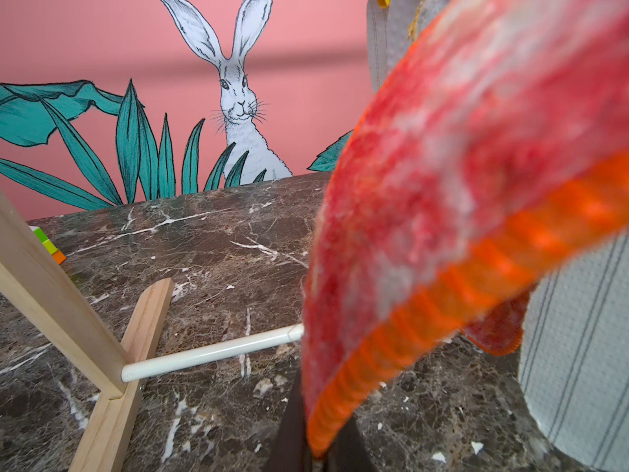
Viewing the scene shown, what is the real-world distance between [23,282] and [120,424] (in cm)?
12.2

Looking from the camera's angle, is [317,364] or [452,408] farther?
[452,408]

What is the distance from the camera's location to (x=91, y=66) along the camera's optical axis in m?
0.403

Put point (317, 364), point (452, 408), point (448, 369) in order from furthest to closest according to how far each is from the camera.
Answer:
1. point (448, 369)
2. point (452, 408)
3. point (317, 364)

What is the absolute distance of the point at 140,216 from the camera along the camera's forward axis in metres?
0.454

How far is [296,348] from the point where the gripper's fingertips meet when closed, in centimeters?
16.7

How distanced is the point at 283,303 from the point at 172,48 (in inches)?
16.32

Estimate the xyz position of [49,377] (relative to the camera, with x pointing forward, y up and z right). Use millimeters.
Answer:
(250, -123, -245)

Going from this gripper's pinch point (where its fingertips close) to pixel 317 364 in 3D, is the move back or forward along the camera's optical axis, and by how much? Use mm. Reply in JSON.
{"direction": "back", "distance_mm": 29}

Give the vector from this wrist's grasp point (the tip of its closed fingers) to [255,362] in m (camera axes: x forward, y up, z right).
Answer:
(0.149, -0.061, -0.055)

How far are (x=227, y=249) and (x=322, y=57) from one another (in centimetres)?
35.7

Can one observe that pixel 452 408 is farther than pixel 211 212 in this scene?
No

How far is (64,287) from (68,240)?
0.321 meters

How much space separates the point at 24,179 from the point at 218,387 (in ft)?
1.720

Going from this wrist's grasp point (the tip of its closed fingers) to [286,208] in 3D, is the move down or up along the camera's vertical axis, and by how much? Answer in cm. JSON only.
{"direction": "up", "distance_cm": 9.2}

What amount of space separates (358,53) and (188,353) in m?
0.511

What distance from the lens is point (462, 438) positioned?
191mm

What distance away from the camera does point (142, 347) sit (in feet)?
0.832

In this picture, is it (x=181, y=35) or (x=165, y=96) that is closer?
(x=181, y=35)

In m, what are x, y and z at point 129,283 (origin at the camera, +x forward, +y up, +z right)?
(0.335, -0.055, -0.232)

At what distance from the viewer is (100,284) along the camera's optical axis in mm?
338

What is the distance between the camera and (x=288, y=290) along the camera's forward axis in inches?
12.10

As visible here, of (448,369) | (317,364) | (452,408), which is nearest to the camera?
(317,364)

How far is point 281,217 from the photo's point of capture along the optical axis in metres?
0.422

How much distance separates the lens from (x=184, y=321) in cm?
28.6

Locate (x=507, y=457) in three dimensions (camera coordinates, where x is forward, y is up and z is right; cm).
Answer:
(18.1, -14.0, 13.0)

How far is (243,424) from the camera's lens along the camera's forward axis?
0.209 m
